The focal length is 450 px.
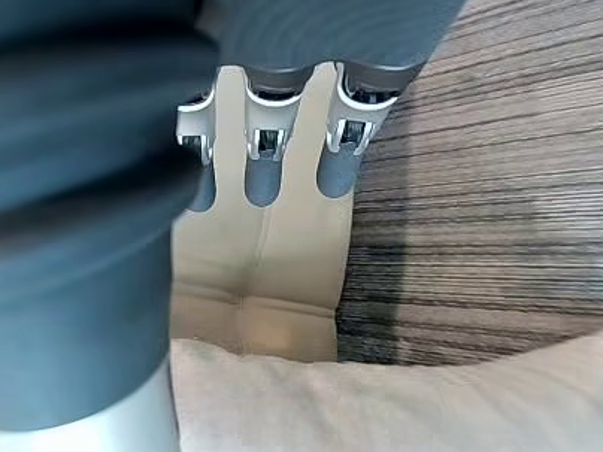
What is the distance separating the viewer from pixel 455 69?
456 mm

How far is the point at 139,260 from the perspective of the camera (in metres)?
0.06

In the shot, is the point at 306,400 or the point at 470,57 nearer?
the point at 306,400

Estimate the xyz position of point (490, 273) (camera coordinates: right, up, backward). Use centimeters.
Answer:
(15.7, -4.1, -41.1)

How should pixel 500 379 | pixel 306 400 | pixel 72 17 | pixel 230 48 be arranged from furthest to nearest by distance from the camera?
pixel 500 379, pixel 306 400, pixel 230 48, pixel 72 17

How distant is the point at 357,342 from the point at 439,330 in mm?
81

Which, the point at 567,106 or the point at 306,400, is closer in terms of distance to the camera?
the point at 306,400

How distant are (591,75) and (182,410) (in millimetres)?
397

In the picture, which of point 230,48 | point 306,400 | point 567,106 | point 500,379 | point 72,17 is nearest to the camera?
point 72,17

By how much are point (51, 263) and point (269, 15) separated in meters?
0.05

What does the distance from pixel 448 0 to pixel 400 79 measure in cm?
4.0

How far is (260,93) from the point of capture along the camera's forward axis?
5.46 inches

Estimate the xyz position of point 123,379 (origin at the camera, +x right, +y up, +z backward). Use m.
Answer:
(-0.025, -0.022, -0.060)

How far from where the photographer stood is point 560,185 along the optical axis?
0.40m

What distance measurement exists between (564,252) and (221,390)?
29.2 centimetres

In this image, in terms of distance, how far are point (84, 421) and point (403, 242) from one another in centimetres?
41.8

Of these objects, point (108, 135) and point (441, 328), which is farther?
point (441, 328)

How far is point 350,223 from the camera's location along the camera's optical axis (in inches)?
17.98

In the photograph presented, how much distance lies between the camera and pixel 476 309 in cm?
41.3

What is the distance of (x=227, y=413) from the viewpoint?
0.23m

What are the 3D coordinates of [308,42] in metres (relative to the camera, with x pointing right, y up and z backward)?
(0.001, 0.035, -0.088)

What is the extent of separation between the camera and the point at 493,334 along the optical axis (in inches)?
15.84

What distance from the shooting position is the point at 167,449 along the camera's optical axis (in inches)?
2.74
